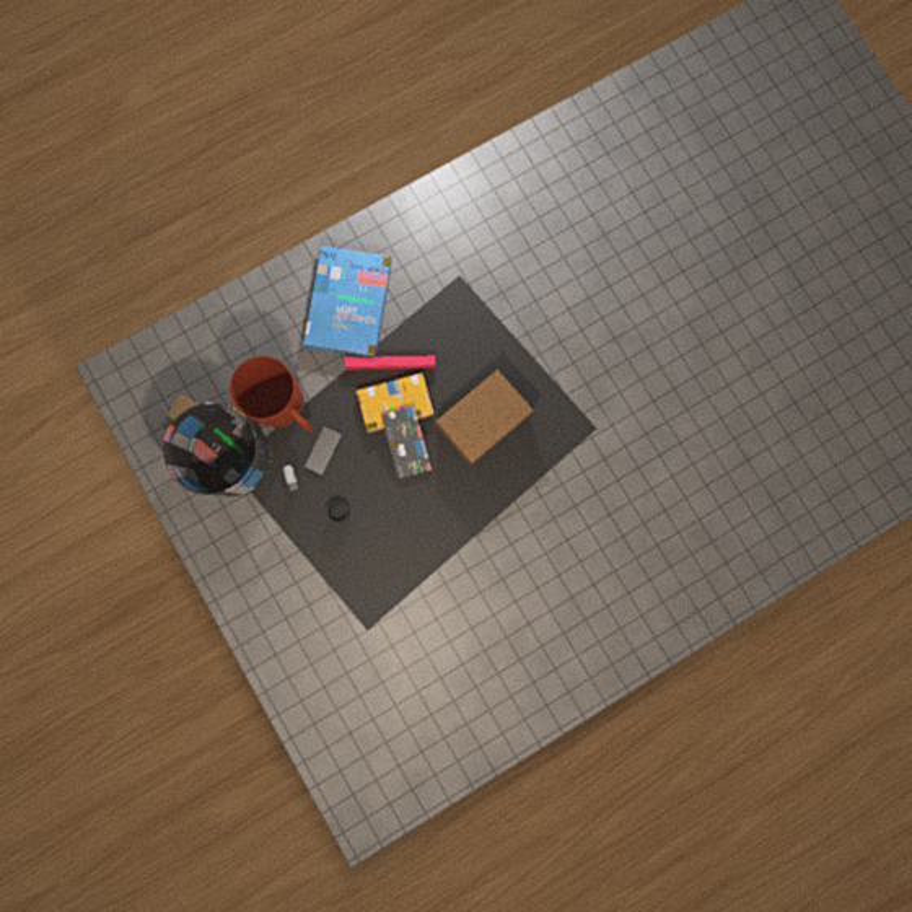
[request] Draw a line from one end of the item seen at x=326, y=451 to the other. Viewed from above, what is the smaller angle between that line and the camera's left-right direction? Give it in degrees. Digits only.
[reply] 65
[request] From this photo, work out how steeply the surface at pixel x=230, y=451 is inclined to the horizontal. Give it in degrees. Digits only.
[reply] 0
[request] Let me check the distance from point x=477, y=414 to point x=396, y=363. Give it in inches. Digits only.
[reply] 6
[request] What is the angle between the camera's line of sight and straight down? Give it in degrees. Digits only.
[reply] 7
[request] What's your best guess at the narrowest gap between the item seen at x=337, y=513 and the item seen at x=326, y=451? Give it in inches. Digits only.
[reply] 2
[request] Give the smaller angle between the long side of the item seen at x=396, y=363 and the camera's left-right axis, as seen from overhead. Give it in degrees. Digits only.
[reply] 1
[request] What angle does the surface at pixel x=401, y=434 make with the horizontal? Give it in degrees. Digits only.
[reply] 12
